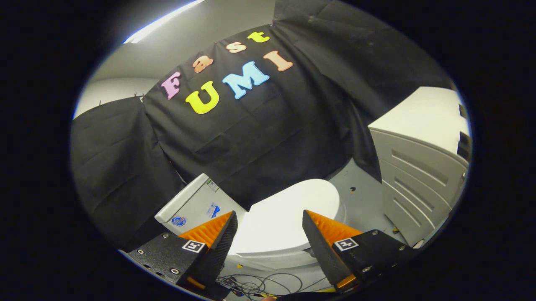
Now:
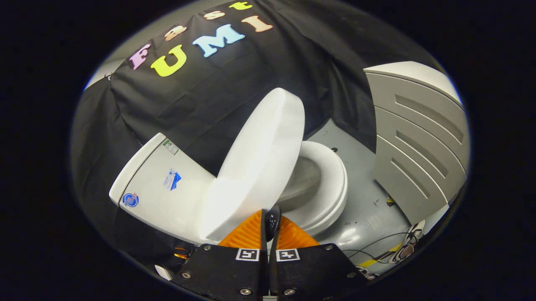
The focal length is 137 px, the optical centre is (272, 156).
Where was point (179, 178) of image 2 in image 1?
[218, 210]
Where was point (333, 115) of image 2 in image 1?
[354, 155]
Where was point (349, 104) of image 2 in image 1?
[367, 143]
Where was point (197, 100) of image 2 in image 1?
[232, 142]
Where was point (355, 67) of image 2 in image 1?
[371, 105]
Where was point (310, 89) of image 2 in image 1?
[332, 131]
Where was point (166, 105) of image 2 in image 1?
[203, 143]
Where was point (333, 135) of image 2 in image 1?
[353, 174]
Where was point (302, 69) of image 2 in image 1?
[323, 111]
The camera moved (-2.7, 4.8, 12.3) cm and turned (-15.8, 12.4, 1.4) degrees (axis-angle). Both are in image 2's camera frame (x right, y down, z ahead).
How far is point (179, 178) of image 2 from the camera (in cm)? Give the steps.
Same point in image 1: (218, 210)
Lens distortion: too large to triangulate
Estimated depth ≈ 33.6 cm
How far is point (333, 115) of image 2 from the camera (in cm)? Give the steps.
Same point in image 1: (354, 155)
Lens distortion: too large to triangulate
Estimated depth ≈ 98.4 cm
